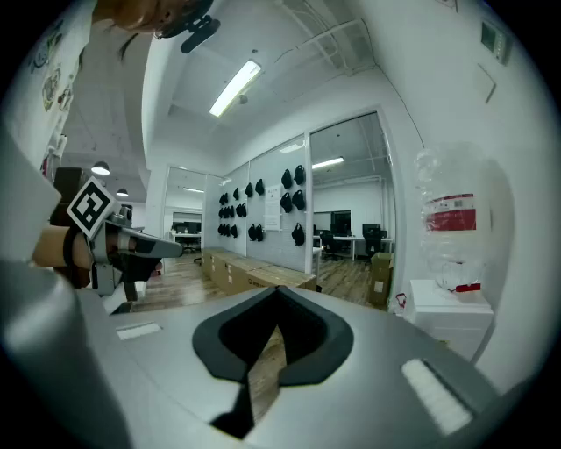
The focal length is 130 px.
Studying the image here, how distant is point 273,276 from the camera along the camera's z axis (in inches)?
54.52

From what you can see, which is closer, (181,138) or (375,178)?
(181,138)

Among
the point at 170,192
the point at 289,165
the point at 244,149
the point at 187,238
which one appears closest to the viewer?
the point at 289,165

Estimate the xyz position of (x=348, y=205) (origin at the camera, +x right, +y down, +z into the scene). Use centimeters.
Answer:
(257.4, -61.7, 460.4)

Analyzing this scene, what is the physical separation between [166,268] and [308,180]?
3.586 metres

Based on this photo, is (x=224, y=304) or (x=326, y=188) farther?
(x=326, y=188)

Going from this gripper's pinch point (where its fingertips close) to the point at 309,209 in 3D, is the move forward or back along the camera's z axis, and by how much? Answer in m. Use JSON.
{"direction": "forward", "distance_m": 1.418}

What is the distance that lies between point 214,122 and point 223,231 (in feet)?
9.408

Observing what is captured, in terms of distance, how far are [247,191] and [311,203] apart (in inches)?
49.46

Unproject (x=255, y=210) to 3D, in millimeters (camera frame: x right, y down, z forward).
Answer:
(-402, -192, 2228)

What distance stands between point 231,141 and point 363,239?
4.759 meters

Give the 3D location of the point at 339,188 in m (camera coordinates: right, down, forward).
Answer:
(2.352, -1.295, 4.839)

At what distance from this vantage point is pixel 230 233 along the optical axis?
9.036 ft

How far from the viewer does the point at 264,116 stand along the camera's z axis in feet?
7.415

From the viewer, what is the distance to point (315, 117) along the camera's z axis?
4.997 feet

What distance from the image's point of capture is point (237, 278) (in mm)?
1669

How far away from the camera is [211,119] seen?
2.569 metres

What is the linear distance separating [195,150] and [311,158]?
286.9 centimetres

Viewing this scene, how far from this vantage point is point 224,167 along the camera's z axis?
3237 millimetres

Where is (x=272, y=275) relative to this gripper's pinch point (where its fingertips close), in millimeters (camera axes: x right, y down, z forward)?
(-71, 543, 1310)

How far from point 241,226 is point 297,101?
244.7 cm

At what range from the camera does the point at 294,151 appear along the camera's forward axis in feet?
5.711

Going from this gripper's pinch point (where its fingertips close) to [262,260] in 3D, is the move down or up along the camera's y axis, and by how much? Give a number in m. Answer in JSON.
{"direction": "down", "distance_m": 0.558}

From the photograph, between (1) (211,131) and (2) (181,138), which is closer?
(2) (181,138)

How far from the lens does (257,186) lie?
6.978 ft

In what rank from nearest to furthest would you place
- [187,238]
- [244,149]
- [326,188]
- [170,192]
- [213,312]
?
[213,312]
[244,149]
[170,192]
[187,238]
[326,188]

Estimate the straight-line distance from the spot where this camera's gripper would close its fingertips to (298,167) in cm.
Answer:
169.8
